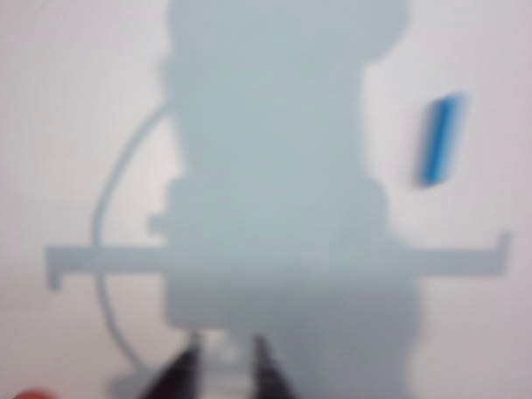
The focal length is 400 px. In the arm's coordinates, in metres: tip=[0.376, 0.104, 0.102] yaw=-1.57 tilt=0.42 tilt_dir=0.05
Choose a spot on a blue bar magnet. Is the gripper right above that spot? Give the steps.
Blue bar magnet: at (440, 139)
Where the gripper would land: (248, 257)
Gap right in the image ≈ 0.071 m
Gap up in the image ≈ 0.049 m
Image right, in the arm's axes = (cos(yaw), sin(yaw)) = (cos(-1.57), sin(-1.57)) = (0.001, -1.000)
Image up, in the arm's axes = (-sin(yaw), cos(yaw)) = (1.000, 0.001)
Move = gap right * image right + gap up * image up = 0.071 * (0.001, -1.000) + 0.049 * (1.000, 0.001) = (0.049, -0.071) m
Goal = tip + move = (0.376, 0.104) + (0.049, -0.071) = (0.425, 0.033) m
Distance to move = sqrt(0.049^2 + (-0.071)^2) = 0.086 m
Lined up (within 0.02 m)? 0.086 >= 0.02, so no
